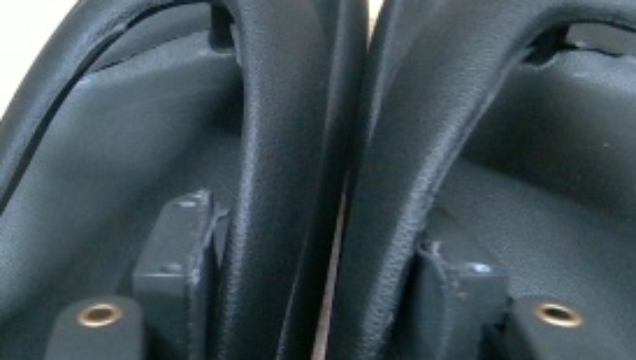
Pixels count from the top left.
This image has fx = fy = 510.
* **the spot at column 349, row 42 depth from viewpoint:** 143 mm.
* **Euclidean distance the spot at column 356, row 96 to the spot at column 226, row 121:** 36 mm.
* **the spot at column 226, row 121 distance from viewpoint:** 141 mm.
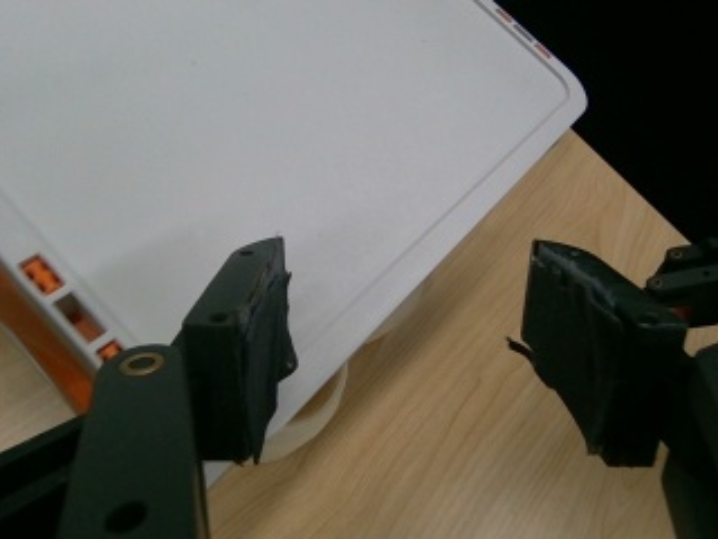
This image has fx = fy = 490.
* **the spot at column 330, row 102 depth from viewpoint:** 175 mm.
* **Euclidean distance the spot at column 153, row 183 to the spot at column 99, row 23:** 60 mm.
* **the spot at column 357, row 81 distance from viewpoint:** 185 mm.
